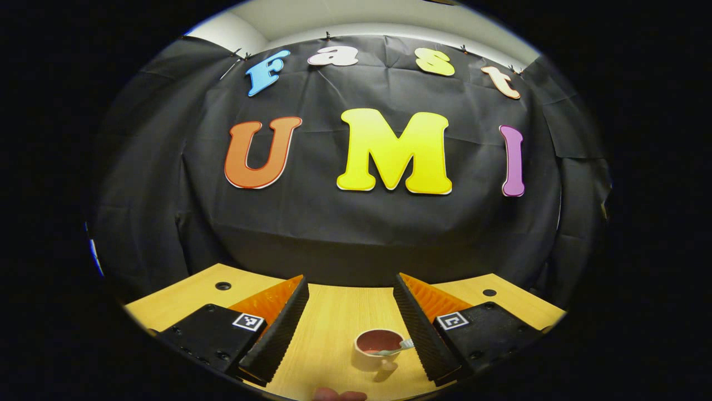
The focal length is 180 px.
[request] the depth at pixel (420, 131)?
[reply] around 495 millimetres
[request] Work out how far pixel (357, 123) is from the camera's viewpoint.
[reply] around 520 millimetres
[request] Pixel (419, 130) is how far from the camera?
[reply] around 495 millimetres
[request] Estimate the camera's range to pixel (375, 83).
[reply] around 514 millimetres
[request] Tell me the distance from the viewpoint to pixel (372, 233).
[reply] around 518 millimetres
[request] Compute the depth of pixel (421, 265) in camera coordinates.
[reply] around 519 millimetres
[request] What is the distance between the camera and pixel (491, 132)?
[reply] around 461 millimetres
